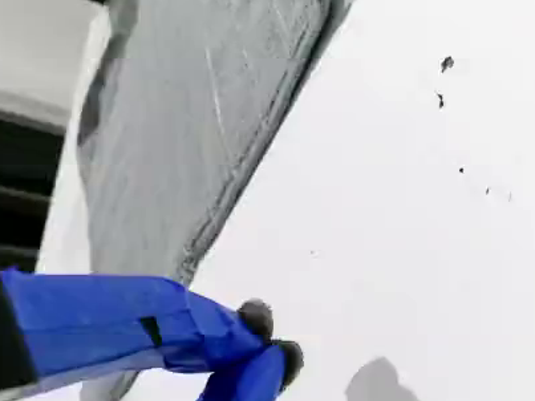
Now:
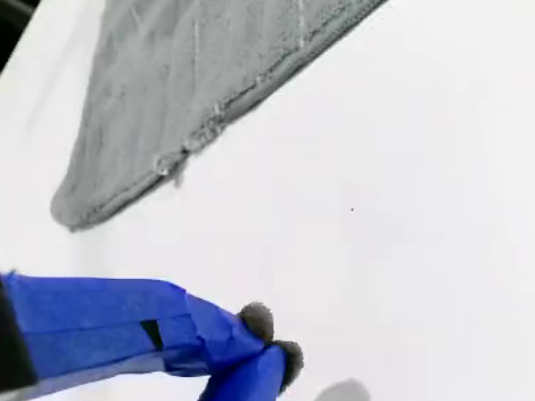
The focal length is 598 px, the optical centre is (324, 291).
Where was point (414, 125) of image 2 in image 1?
[341, 156]
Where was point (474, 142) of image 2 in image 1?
[387, 143]
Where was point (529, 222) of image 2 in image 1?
[448, 177]
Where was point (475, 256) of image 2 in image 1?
[420, 226]
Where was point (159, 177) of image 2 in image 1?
hidden
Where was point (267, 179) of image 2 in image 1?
[248, 261]
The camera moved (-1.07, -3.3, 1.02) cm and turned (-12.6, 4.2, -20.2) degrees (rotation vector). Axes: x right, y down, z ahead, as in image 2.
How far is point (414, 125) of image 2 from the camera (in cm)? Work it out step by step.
Match in image 1: (341, 156)
Lens distortion: small
Corrected for the turn = (341, 156) rotated by (12.6, -4.2, 20.2) degrees = (371, 19)
Parallax in y = 19 - 125 = -106 px
Pixels from centre = 19 - 291 = -272 px
Depth = (focal length * move down - pixels from centre * move ahead) / parallax = (598 * (-3.3) - (-272) * 1.02) / (-106) = (-1973.4 - (-277.44)) / (-106) = -1695.96 / (-106) = 16.0 cm
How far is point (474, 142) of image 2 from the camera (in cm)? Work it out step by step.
Match in image 1: (387, 143)
Lens distortion: small
Corrected for the turn = (387, 143) rotated by (12.6, -4.2, 20.2) degrees = (421, 24)
Parallax in y = 24 - 142 = -118 px
Pixels from centre = 24 - 291 = -267 px
Depth = (focal length * move down - pixels from centre * move ahead) / parallax = (598 * (-3.3) - (-267) * 1.02) / (-118) = (-1973.4 - (-272.34)) / (-118) = -1701.06 / (-118) = 14.4 cm
